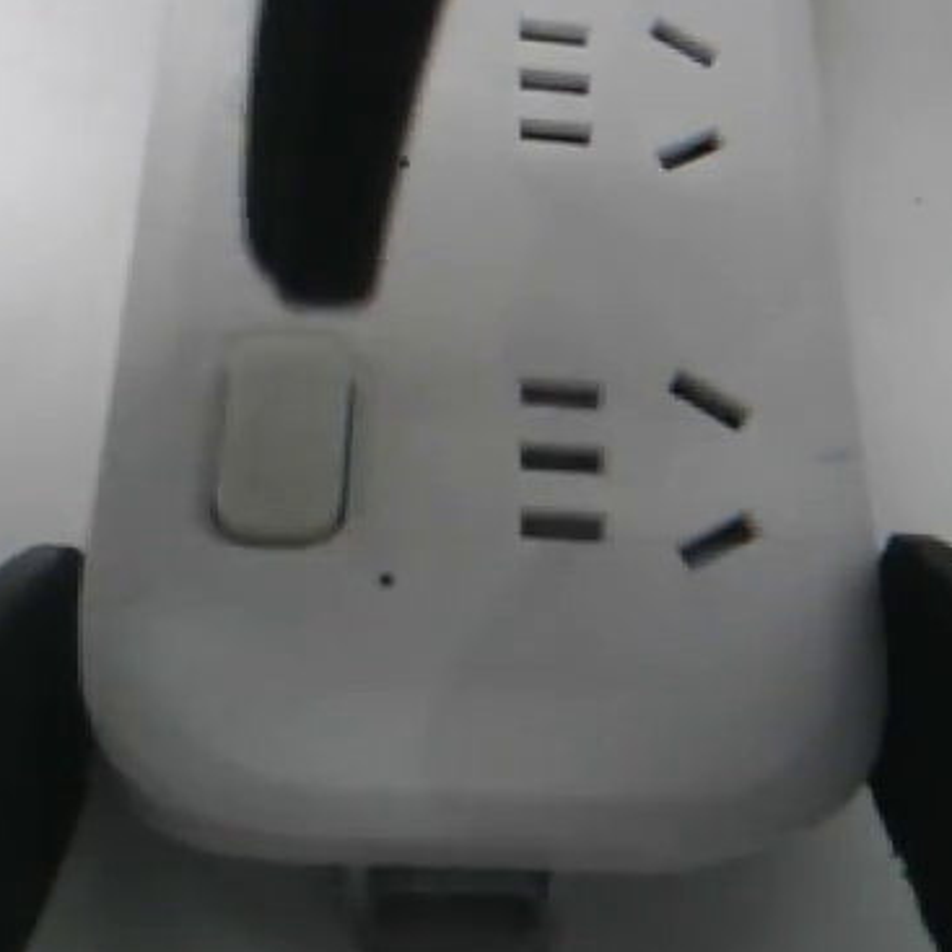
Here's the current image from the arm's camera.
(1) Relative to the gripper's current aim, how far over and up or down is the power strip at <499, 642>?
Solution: right: 0.0 inches, then up: 0.6 inches
